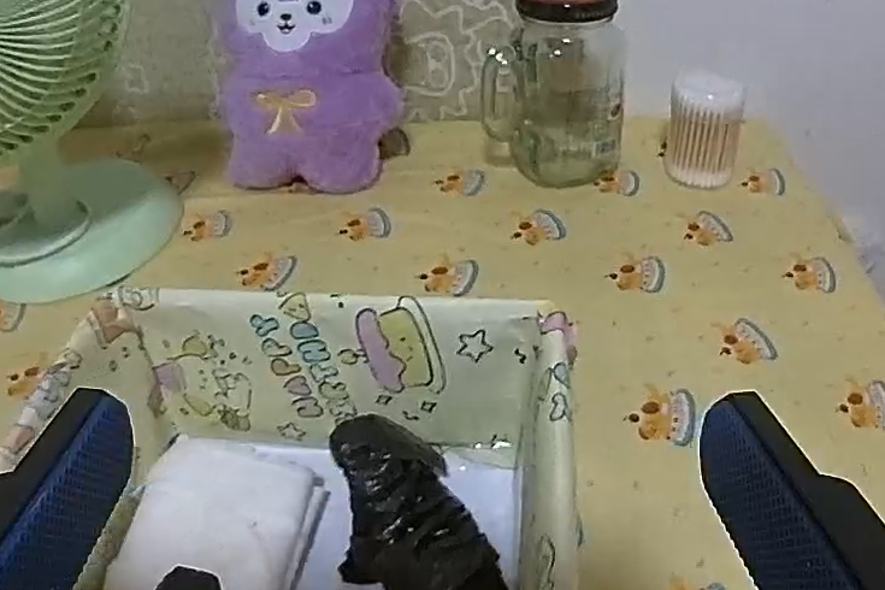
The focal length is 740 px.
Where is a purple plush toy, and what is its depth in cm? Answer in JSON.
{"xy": [307, 68], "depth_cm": 51.6}
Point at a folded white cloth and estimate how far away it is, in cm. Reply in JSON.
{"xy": [217, 531], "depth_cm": 27.0}
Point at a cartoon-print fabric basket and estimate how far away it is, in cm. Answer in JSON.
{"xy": [548, 525], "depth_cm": 20.0}
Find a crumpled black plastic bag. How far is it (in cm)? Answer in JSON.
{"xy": [422, 543], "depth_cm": 25.6}
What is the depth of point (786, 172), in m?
0.534
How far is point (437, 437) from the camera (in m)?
0.312
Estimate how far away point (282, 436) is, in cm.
32.4
